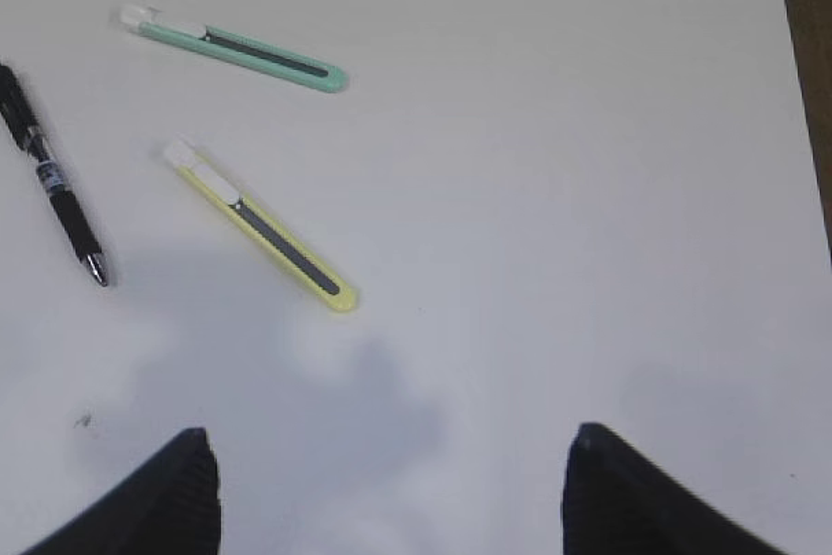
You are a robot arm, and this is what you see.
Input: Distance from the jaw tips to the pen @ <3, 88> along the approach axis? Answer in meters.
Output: 0.275 m
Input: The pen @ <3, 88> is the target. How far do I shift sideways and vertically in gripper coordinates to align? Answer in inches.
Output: left 7.7 in; up 1.1 in
